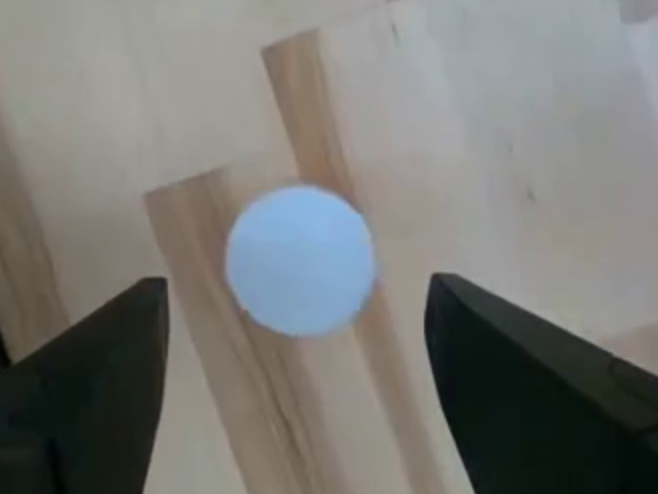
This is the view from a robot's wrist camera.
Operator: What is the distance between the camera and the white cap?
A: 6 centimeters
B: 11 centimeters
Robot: B
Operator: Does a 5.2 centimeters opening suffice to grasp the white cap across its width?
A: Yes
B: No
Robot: A
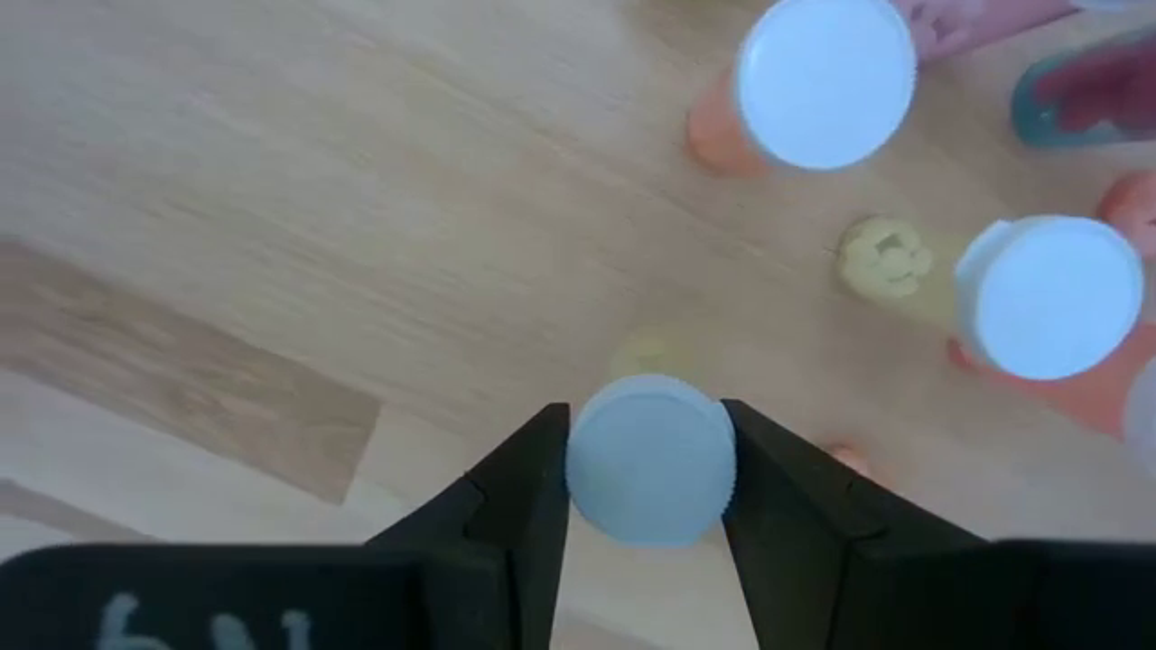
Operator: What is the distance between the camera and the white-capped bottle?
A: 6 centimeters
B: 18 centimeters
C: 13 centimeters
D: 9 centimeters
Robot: D
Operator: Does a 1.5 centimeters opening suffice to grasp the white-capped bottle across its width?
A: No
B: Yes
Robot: A
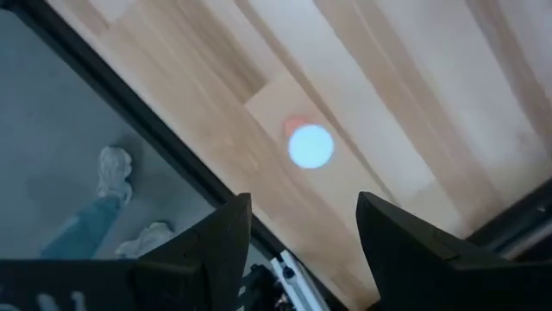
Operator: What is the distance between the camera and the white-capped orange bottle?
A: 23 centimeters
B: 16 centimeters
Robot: B
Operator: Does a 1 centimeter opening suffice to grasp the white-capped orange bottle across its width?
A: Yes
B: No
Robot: B
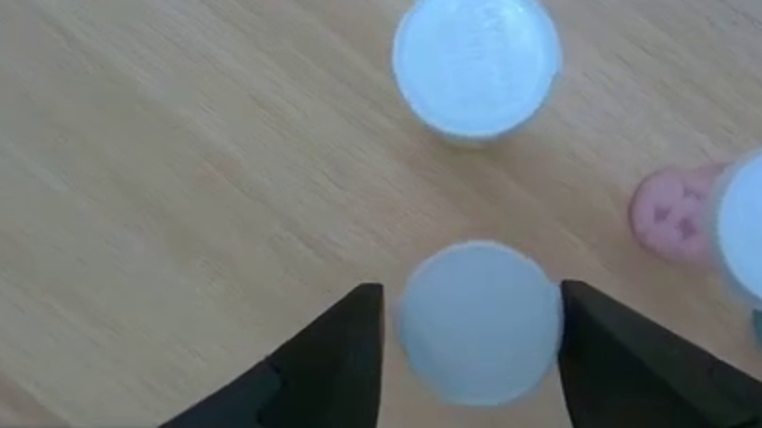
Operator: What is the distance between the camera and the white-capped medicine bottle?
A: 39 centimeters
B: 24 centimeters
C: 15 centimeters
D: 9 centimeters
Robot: D
